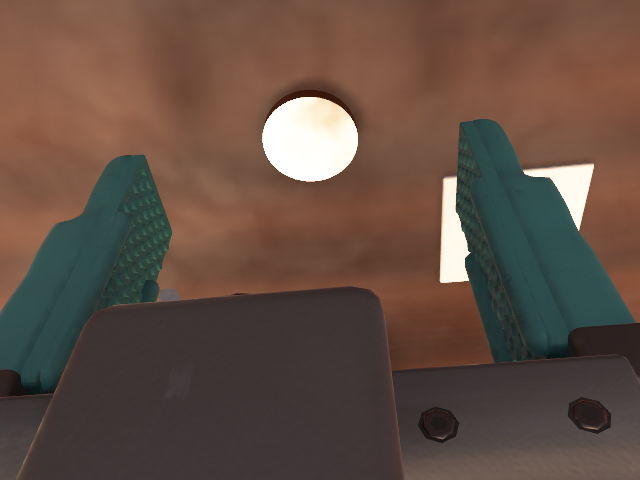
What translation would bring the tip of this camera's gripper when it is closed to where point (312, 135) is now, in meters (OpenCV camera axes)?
(0.002, -0.016, 0.017)

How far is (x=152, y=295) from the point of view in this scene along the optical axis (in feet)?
0.465

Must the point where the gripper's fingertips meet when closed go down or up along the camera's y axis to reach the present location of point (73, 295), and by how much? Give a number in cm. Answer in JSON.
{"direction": "down", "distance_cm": 2.8}

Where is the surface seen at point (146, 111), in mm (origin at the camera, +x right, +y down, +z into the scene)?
(-54, -40, 174)

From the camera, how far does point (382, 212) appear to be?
19.9cm

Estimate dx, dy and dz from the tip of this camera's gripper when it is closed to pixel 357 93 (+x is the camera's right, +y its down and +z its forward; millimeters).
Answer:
(16, -28, 13)

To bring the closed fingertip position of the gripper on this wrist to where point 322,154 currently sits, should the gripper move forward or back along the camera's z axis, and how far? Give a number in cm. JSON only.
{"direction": "forward", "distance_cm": 2.1}

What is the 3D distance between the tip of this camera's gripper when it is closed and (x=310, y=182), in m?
0.034

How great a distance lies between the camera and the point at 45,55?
0.163 metres

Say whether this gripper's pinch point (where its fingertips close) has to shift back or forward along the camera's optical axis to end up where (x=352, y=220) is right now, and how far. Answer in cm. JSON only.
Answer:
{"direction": "forward", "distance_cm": 4.4}

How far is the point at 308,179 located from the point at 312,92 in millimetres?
30

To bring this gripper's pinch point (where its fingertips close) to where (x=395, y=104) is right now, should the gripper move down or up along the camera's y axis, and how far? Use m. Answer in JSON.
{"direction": "up", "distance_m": 0.025}

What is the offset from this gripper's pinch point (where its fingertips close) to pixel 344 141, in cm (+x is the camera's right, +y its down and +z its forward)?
(1.2, -1.4, 1.8)

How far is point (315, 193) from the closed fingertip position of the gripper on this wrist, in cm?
3.7

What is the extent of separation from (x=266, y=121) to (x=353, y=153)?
2.9 cm

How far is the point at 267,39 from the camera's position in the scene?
160 millimetres

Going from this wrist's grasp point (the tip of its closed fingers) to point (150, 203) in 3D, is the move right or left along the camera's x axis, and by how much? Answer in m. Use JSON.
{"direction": "left", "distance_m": 0.042}

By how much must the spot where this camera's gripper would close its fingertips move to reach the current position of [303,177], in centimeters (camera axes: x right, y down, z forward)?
(-0.1, -0.4, 2.6)

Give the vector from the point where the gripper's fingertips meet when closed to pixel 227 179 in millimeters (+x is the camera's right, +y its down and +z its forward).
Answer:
(-28, -4, 33)

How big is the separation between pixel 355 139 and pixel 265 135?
28 mm
